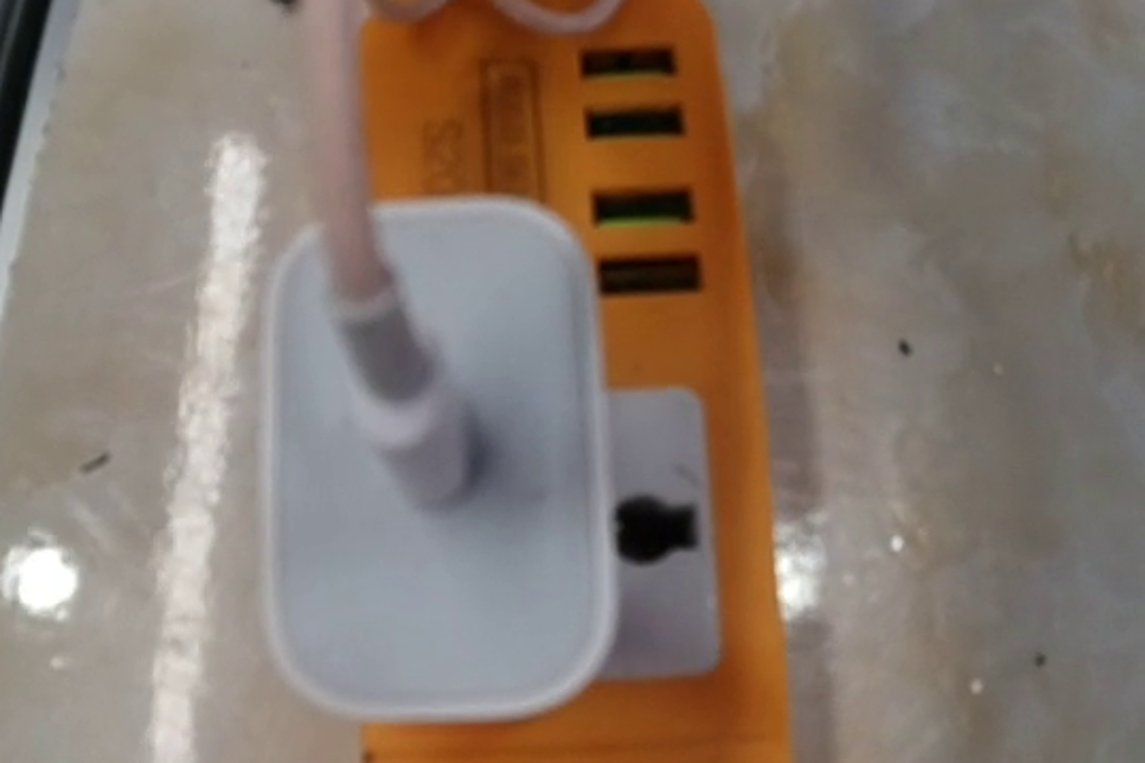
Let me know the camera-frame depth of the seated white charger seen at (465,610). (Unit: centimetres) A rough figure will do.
Somewhere near 8 centimetres.
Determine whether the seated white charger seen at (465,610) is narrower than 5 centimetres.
yes
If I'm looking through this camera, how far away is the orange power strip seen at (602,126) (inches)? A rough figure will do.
5 inches, roughly.
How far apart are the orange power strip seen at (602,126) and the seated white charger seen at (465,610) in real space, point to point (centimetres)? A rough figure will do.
Roughly 8 centimetres in a straight line.
